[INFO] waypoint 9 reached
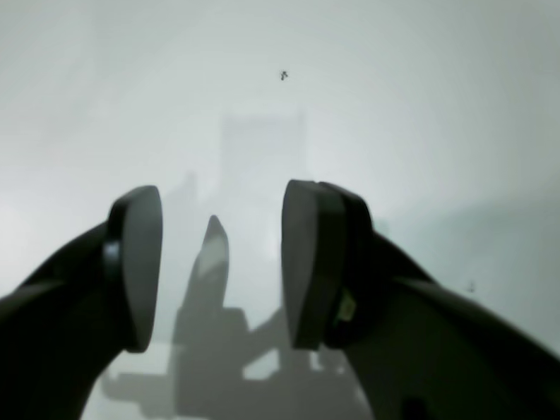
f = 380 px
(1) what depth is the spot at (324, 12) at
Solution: 17.6 centimetres
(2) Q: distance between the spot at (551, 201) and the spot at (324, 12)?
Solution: 11.9 centimetres
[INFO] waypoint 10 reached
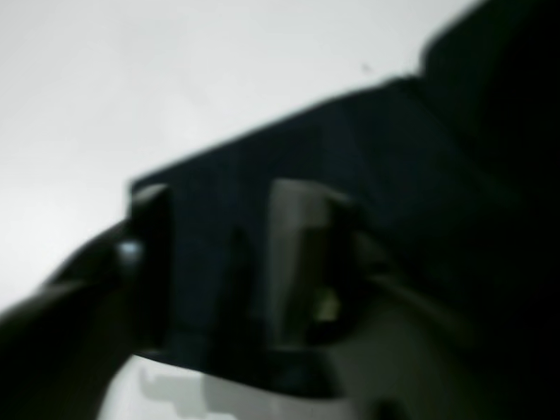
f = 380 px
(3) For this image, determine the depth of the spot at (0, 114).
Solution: 23.8 centimetres
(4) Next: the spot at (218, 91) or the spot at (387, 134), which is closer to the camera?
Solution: The spot at (387, 134)
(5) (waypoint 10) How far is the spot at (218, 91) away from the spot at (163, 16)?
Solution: 5.9 centimetres
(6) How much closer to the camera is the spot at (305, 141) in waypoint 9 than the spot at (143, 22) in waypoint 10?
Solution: 5.0 centimetres
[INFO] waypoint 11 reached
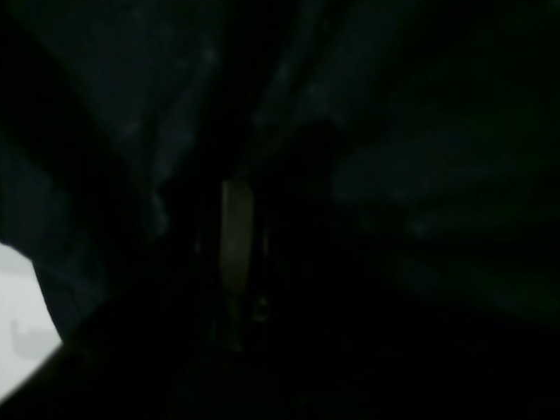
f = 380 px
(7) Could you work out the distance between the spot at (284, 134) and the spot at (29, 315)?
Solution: 14.3 centimetres
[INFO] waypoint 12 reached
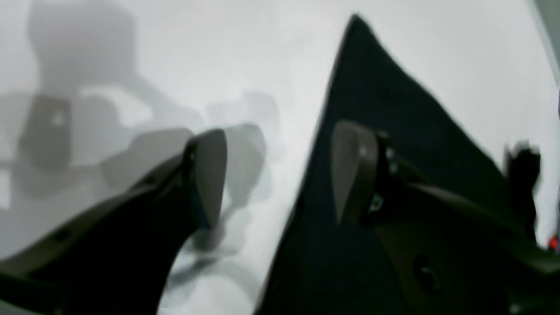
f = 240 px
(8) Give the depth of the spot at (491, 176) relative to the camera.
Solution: 34.0 centimetres
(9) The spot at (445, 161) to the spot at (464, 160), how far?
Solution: 4.6 centimetres
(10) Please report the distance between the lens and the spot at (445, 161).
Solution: 28.5 centimetres
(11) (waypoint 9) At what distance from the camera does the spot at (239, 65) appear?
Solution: 18.1 centimetres
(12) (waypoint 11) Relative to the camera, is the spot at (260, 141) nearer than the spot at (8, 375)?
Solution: Yes
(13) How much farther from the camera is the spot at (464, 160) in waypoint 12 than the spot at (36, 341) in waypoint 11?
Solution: 14.1 centimetres
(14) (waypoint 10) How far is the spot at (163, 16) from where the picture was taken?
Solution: 22.2 centimetres
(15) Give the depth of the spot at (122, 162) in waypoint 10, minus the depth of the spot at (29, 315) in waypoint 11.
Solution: 6.0 centimetres
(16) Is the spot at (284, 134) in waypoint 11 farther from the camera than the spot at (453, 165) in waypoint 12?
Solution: No
